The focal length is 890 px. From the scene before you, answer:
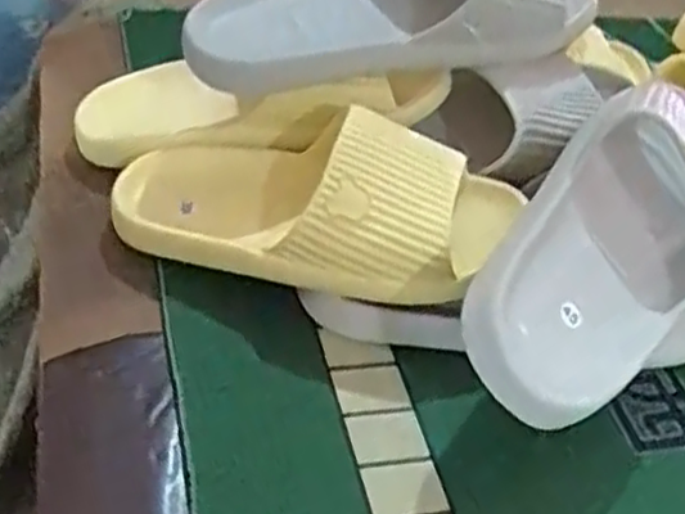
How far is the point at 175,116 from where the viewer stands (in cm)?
56.7

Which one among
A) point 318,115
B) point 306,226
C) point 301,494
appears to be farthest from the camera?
point 318,115

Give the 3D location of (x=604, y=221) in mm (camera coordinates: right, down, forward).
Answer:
(143, -19, 493)

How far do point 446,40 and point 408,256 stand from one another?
0.14 m

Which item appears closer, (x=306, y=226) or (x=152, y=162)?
(x=306, y=226)

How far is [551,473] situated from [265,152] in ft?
0.81

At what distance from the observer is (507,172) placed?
1.758ft

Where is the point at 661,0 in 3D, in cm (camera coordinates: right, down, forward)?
(37.1, -29.9, 105.1)

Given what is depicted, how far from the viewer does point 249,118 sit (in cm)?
54.8

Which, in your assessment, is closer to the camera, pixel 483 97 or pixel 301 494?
pixel 301 494

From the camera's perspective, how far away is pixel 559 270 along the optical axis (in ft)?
1.46

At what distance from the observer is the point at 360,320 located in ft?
1.61

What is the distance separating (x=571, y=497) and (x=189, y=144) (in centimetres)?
30.2

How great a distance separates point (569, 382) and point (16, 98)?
702 millimetres

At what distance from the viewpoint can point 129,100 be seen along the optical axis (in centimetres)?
59.2

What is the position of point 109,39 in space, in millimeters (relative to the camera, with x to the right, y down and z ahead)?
(-191, -179, 715)

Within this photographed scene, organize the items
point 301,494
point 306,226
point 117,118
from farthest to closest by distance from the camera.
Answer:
1. point 117,118
2. point 306,226
3. point 301,494

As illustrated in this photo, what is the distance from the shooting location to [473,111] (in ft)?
1.98

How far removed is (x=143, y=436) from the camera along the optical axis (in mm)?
440

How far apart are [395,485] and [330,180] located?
0.533ft

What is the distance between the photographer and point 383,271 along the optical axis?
0.47 metres

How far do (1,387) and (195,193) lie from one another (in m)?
0.26
